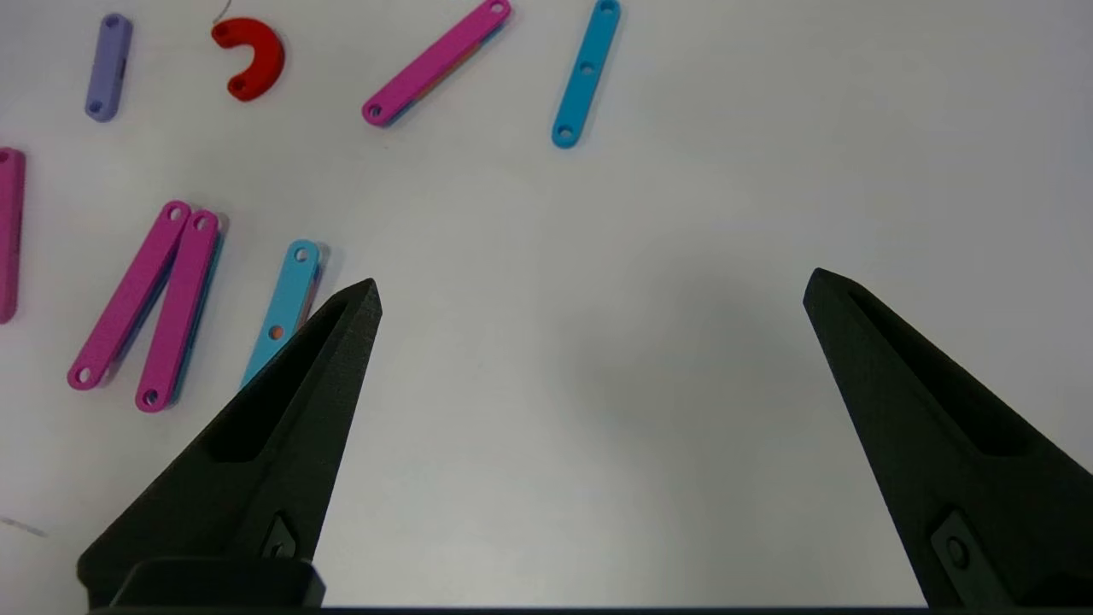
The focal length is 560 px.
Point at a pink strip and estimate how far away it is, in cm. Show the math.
Pixel: (119, 317)
Edge pixels: (78, 389), (184, 203)
Apparent span = sqrt((184 - 78)^2 + (389 - 203)^2) = 214 px
Real span ≈ 12.8 cm
Depth = focal length * real span / apparent span = 560 * 12.8 / 214 = 33.5 cm
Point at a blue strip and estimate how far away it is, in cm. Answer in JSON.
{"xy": [575, 108], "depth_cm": 36.0}
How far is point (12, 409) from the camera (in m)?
0.341
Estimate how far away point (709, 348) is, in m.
0.322
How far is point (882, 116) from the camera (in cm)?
35.4
